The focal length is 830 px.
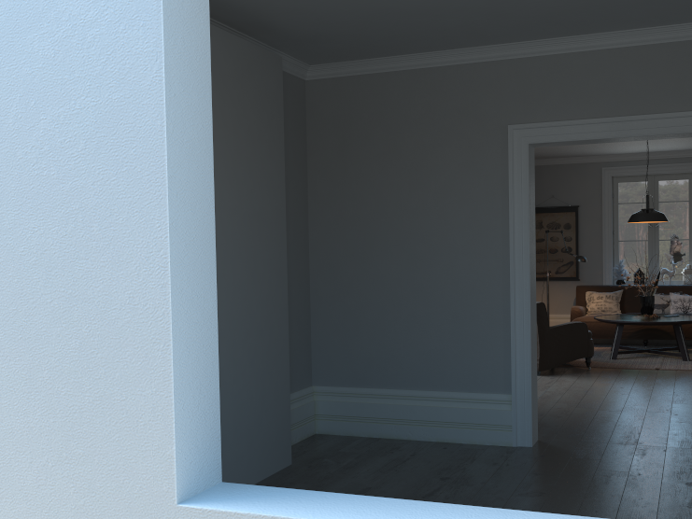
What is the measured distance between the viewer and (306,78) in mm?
6229

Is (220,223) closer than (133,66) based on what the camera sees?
No

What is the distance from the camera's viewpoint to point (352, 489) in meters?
4.70

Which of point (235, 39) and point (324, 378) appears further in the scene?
point (324, 378)

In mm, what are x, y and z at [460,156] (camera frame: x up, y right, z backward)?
(720, 803, -5787)

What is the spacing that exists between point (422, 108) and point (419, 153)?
32 cm

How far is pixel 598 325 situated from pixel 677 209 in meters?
2.33

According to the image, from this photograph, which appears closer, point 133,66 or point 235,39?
point 133,66

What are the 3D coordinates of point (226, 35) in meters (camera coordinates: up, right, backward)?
(1.25, -0.66, -4.68)

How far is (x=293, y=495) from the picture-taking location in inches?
78.2

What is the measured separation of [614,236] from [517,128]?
24.1ft

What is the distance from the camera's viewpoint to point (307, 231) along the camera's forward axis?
20.5 feet

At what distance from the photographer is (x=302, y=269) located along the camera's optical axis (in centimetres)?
614

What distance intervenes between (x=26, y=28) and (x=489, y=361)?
4253mm

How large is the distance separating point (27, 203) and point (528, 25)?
3.83 m

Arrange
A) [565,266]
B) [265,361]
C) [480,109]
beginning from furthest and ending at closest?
[565,266] > [480,109] > [265,361]

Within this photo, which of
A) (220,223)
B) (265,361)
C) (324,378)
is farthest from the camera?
(324,378)

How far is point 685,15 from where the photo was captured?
195 inches

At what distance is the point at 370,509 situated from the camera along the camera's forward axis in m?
1.86

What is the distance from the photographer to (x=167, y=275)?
1.94m

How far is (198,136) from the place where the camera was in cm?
206

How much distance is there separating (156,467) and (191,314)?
0.37 meters

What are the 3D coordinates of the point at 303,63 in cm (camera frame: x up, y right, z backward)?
(141, -31, -605)
